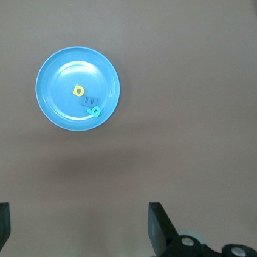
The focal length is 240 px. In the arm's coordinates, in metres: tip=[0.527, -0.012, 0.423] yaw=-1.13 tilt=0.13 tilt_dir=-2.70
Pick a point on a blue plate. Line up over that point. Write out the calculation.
Blue plate: at (60, 86)
Spot straight below the gripper: (90, 107)
Offset right in the picture ~ -0.071 m
Offset up in the picture ~ 0.052 m
Picture right, in the arm's axes = (cos(yaw), sin(yaw)) = (cos(-1.13), sin(-1.13)) = (0.427, -0.904)
Picture up, in the arm's axes = (-sin(yaw), cos(yaw)) = (0.904, 0.427)
Move = offset right * picture right + offset up * picture up = -0.071 * (0.427, -0.904) + 0.052 * (0.904, 0.427) = (0.017, 0.086) m
Target = tip + move = (0.527, -0.012) + (0.017, 0.086) = (0.544, 0.074) m
Length of the move = sqrt(0.017**2 + 0.086**2) = 0.088 m
Lined up before moving (within 0.02 m)? 0.088 >= 0.02, so no
